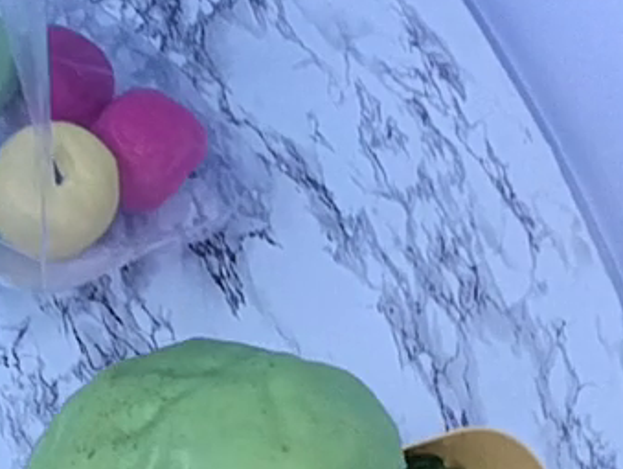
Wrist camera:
From where this photo was taken, how far away is point (601, 48)?
A. 42.2 inches
B. 8.8 inches
C. 19.3 inches
C. 19.3 inches
Check whether point (61, 320) lies at a greater depth than point (208, 405).
A. Yes
B. No
A. Yes
How far would I have to move to get from point (601, 48) to point (622, 400) in a straight line?
A. 23.2 inches
B. 11.3 inches
B. 11.3 inches
